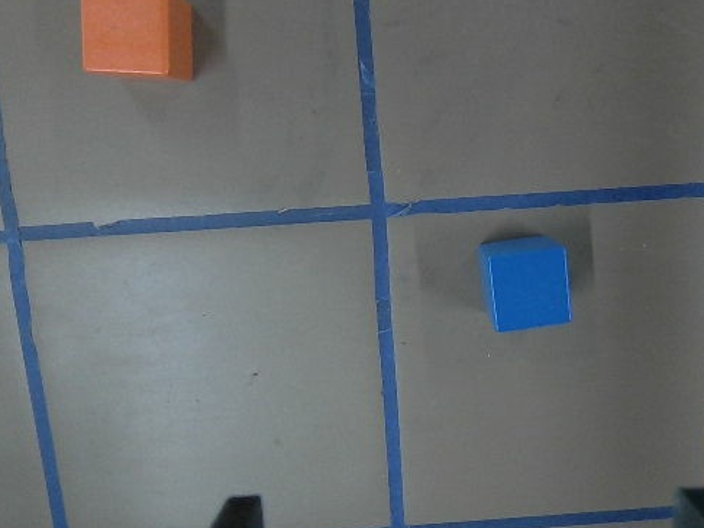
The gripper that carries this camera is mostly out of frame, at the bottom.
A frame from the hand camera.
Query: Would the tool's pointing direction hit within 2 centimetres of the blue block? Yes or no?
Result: no
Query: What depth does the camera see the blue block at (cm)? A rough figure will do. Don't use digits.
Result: forty-one centimetres
